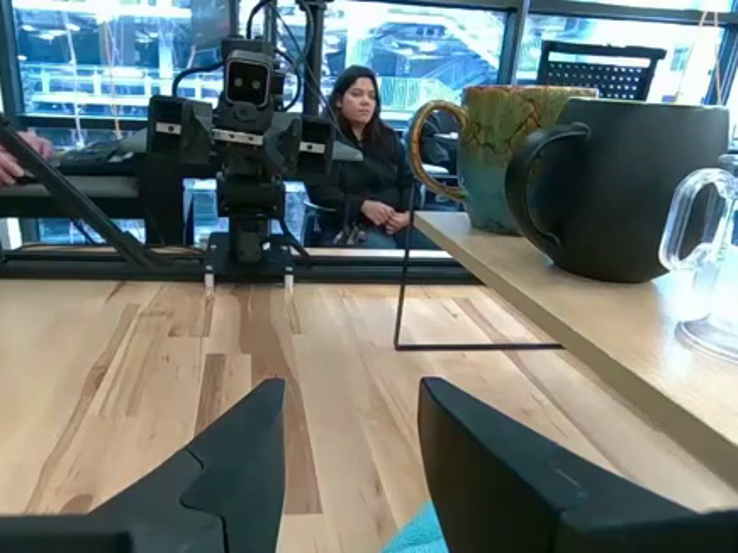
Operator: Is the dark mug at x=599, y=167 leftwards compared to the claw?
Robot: nope
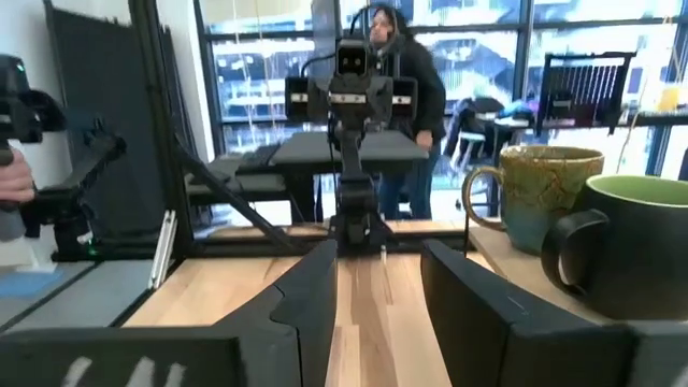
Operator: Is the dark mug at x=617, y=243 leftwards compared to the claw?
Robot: nope
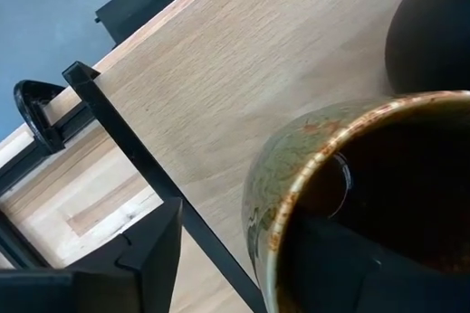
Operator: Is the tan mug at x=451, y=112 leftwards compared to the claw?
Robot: nope
